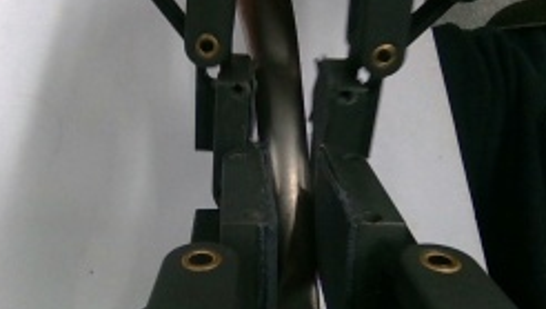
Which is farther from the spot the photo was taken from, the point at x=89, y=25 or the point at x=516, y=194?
The point at x=516, y=194

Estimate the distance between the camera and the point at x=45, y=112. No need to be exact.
18cm

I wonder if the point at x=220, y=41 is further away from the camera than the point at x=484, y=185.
No

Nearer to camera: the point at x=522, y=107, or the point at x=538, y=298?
The point at x=538, y=298

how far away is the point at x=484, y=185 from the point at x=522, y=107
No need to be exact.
5cm

